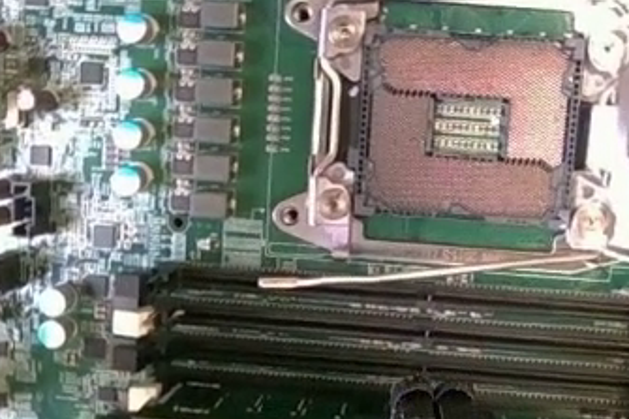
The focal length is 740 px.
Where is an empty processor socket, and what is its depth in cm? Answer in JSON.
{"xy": [464, 124], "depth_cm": 20.2}
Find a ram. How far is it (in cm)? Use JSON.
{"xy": [310, 406], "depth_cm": 19.8}
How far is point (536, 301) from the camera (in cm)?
20.4
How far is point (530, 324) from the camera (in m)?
0.21
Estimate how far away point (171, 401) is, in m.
0.20
